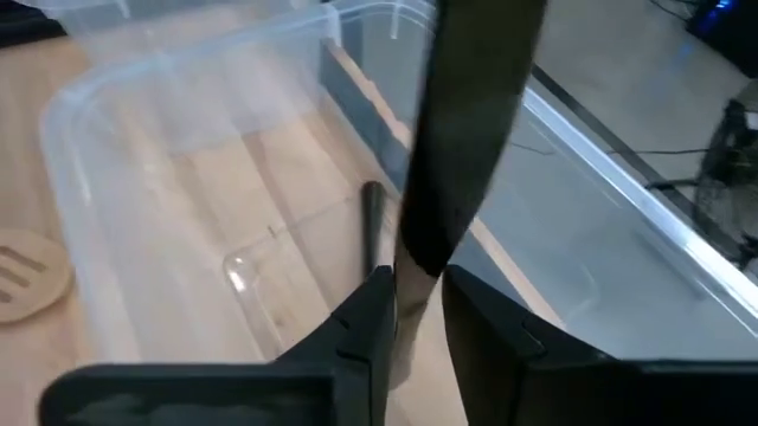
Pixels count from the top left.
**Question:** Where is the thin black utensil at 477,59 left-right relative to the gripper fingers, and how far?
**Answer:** 0.6 cm right

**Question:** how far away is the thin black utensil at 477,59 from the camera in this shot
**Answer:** 6.9 cm

